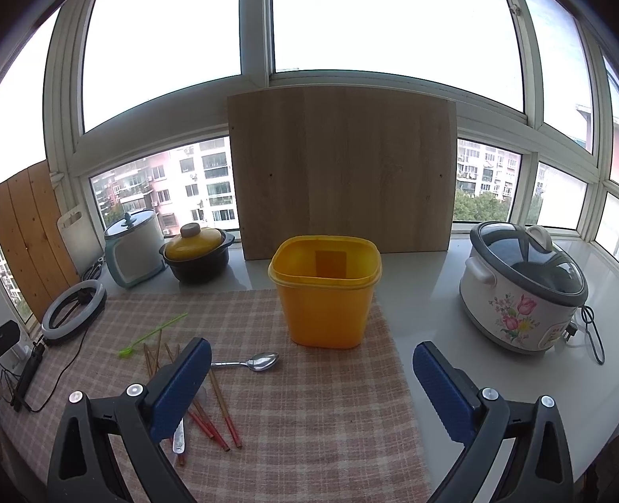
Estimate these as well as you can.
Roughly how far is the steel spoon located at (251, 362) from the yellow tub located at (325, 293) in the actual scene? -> roughly 15.9cm
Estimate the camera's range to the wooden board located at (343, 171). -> roughly 52.7cm
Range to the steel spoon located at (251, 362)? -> roughly 32.6cm
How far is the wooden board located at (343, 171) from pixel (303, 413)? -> roughly 47.8cm
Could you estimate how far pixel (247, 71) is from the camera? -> roughly 44.8cm
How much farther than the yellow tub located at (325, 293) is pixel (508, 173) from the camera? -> roughly 33.8cm
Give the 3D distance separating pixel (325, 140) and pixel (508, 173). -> roughly 69.1cm
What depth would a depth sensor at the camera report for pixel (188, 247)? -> roughly 49.0cm
